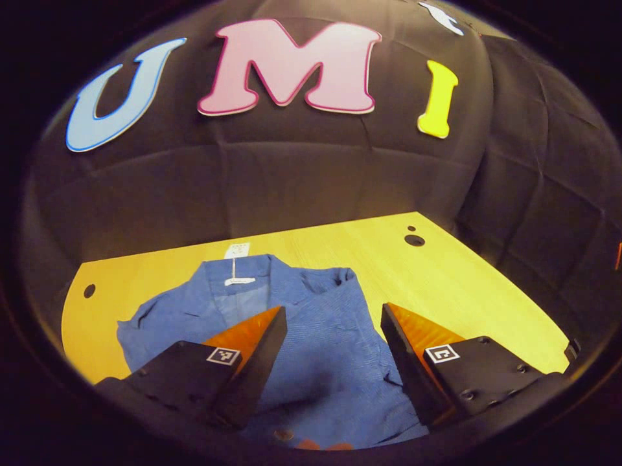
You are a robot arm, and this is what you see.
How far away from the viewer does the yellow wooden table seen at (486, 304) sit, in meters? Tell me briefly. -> 0.262 meters, roughly.
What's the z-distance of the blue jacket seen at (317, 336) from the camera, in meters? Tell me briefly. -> About 0.244 meters.
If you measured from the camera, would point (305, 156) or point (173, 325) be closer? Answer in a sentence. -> I'd say point (173, 325).
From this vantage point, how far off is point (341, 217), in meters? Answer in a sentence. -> It's about 0.544 meters away.
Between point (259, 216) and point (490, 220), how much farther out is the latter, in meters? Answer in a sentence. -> My estimate is 0.095 meters.
